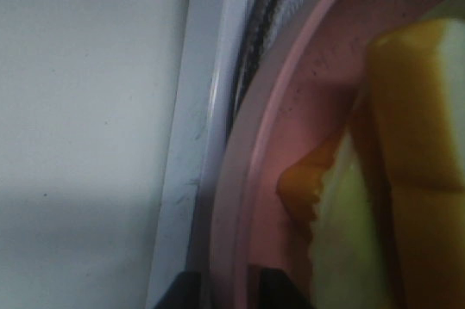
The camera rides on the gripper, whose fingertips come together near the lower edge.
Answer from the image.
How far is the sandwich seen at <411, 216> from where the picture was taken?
Around 115 millimetres

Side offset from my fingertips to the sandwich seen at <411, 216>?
48 millimetres to the right

